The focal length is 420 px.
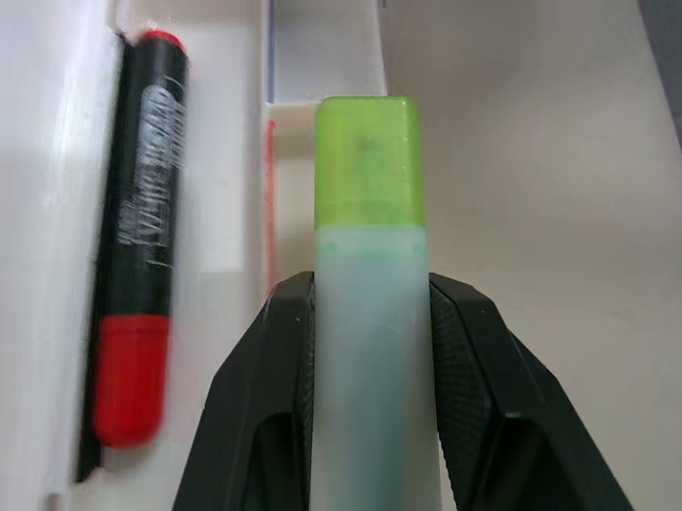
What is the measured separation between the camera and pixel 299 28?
147 millimetres

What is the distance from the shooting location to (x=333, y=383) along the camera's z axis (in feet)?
0.28

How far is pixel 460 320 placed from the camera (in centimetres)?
7.5

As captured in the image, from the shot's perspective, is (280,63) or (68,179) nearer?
(68,179)

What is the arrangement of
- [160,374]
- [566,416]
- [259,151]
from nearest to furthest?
1. [566,416]
2. [160,374]
3. [259,151]

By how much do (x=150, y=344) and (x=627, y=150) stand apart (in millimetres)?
154

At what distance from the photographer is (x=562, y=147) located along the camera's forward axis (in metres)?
0.13

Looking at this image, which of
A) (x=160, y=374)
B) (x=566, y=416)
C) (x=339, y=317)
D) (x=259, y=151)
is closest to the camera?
(x=566, y=416)

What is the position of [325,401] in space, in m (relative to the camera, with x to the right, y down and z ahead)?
(-0.003, 0.030, 0.086)

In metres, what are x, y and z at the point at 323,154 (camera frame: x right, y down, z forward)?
(-0.004, -0.025, 0.102)

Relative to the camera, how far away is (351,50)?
0.14 meters

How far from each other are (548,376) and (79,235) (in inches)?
4.50

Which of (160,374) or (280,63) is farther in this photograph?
(280,63)

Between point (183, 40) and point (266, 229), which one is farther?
point (183, 40)

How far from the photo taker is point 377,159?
97mm

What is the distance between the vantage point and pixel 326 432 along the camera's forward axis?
8.4cm

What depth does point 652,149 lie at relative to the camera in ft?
0.43

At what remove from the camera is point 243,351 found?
0.07 metres

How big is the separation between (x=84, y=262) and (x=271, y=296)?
5.4 cm

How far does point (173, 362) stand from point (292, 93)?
93mm

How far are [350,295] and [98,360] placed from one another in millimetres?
66

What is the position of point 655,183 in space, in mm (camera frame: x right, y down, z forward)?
(99, -23, 129)

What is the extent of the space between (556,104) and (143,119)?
13.0 cm
